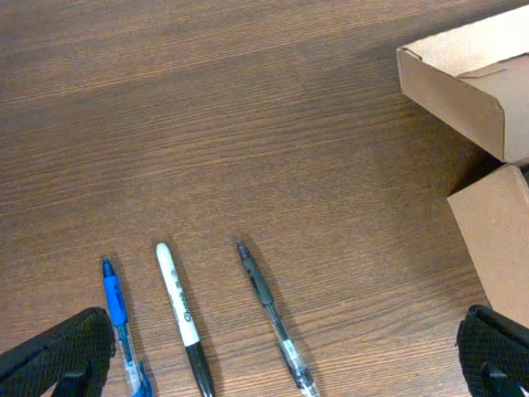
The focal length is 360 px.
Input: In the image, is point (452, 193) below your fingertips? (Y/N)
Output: N.
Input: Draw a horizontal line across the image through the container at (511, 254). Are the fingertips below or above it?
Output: In the image, the fingertips are below the container at (511, 254).
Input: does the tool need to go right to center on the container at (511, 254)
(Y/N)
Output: Y
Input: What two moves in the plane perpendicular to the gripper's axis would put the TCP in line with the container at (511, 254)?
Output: The sideways and vertical offset from the gripper's axis to the container at (511, 254) is 14.2 cm right and 6.0 cm down.
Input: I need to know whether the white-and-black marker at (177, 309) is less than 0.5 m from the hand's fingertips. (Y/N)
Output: Y
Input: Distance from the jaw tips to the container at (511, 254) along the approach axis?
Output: The container at (511, 254) is 12.0 cm ahead.
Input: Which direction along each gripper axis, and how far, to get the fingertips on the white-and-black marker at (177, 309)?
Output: Move 9.2 cm left, 13.4 cm down and 14.8 cm forward.
